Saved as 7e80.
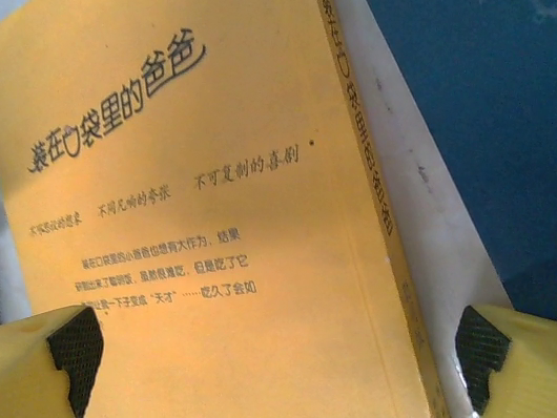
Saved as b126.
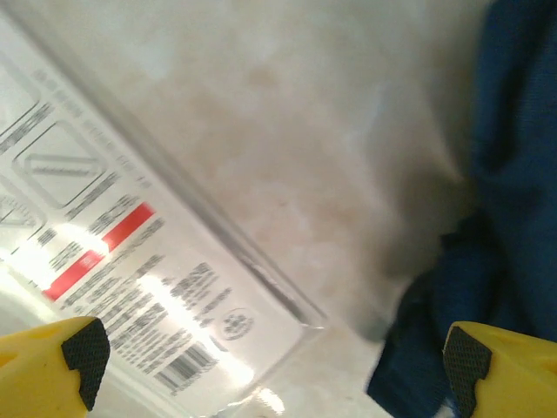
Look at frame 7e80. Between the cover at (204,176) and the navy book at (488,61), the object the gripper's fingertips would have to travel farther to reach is the navy book.
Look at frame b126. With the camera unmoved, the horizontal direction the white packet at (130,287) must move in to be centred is right.
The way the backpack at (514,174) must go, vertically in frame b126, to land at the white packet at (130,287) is down.
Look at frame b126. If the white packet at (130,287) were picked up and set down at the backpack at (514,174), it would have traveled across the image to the right.
